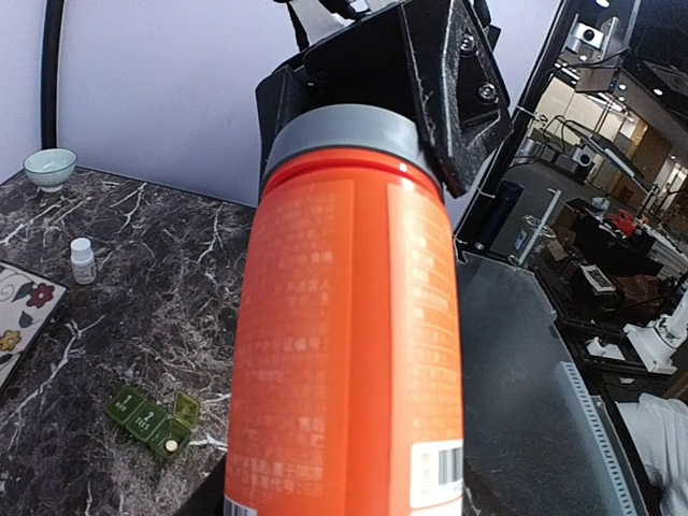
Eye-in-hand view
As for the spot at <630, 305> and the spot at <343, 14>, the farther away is the spot at <630, 305>.
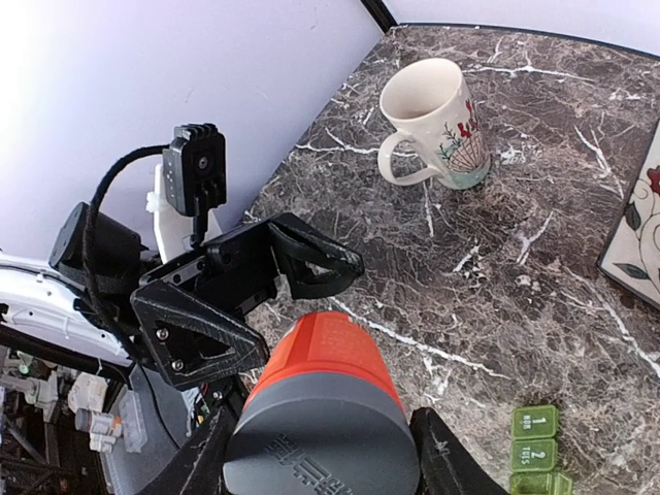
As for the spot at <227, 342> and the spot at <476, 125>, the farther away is the spot at <476, 125>.
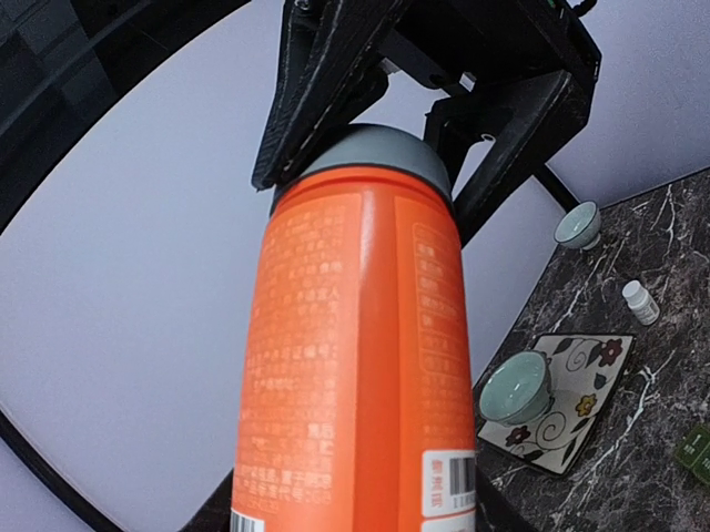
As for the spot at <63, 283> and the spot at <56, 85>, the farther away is the spot at <56, 85>.
